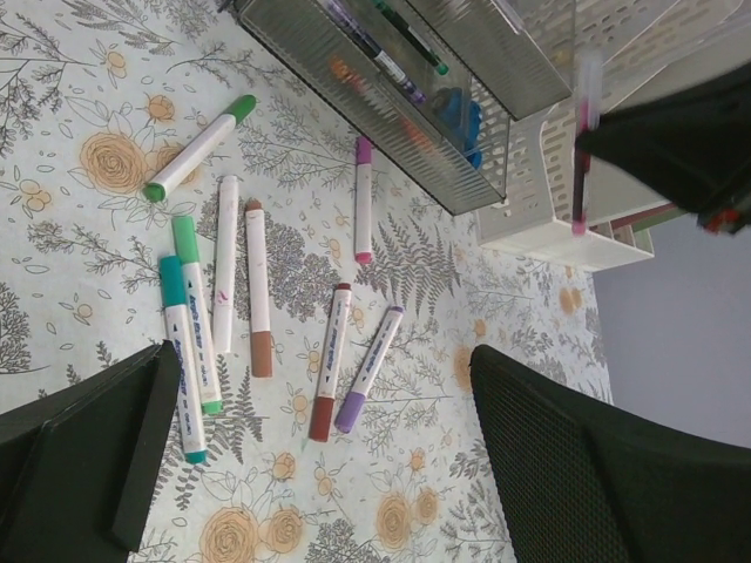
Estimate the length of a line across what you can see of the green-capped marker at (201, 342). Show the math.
True span ~ 12.4 cm
Edges: (181, 216), (213, 413)
Span in pixels = sqrt((213 - 181)**2 + (413 - 216)**2) = 200 px
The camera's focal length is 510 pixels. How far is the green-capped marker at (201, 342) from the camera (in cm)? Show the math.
Depth = focal length * true span / span in pixels = 510 * 12.4 / 200 = 31.6 cm
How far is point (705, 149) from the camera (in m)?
0.265
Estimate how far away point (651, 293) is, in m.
0.783
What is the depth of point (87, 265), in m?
0.280
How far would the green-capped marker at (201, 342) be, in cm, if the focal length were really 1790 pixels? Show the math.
Depth = focal length * true span / span in pixels = 1790 * 12.4 / 200 = 111.0 cm
